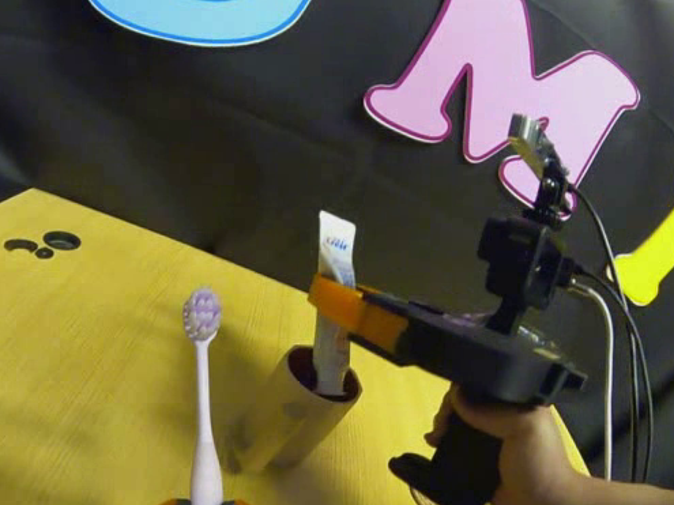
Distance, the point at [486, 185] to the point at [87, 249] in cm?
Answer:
55.8 cm.
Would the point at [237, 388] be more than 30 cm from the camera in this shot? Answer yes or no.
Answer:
Yes.
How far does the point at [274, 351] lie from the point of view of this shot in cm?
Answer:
51.4 cm.
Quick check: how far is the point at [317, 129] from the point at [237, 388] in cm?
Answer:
37.3 cm.
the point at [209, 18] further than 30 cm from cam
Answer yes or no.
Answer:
Yes.
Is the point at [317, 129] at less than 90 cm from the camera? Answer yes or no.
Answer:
Yes.
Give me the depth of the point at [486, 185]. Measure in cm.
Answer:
58.8 cm.
